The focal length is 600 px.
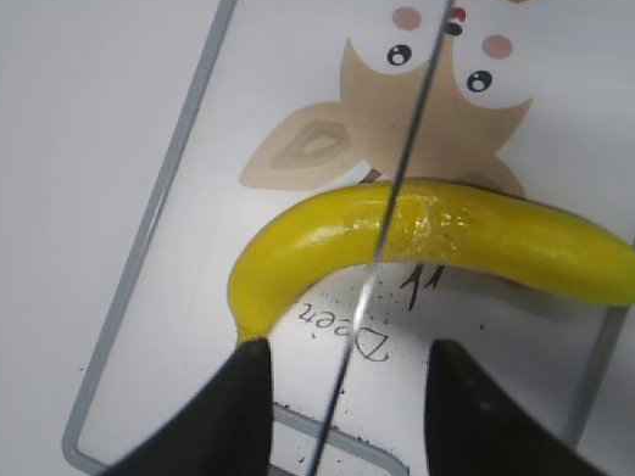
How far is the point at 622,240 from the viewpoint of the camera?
0.253m

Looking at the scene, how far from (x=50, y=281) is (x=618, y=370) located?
286mm

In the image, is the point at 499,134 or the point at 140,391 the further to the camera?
the point at 140,391

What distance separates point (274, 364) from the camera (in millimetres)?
301

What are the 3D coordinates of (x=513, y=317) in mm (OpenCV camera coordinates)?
(92, 37, 281)

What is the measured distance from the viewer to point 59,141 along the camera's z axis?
318 millimetres

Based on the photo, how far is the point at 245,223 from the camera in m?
0.301

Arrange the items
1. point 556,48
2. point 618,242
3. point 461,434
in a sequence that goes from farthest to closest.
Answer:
point 556,48
point 618,242
point 461,434

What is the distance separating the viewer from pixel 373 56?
0.288 metres

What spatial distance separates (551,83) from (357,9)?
0.323 feet

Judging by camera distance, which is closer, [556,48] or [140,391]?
[556,48]

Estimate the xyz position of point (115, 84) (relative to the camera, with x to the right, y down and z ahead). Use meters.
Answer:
(-0.104, -0.079, 0.312)

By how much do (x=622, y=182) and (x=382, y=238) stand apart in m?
0.116

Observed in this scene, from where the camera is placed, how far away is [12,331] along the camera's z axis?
0.325 metres

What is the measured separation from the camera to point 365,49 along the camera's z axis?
0.289 meters

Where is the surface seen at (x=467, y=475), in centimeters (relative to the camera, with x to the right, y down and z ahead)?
(2.2, 3.5, 8.9)

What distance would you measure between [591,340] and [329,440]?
13.3cm

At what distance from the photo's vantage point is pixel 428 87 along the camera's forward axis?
28.5 cm

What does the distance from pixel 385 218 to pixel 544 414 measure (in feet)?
0.399

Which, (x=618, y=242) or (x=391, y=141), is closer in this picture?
(x=618, y=242)

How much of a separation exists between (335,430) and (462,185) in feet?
0.440

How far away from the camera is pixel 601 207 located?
0.899 feet

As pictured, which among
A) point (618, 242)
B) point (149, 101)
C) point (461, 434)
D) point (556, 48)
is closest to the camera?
point (461, 434)
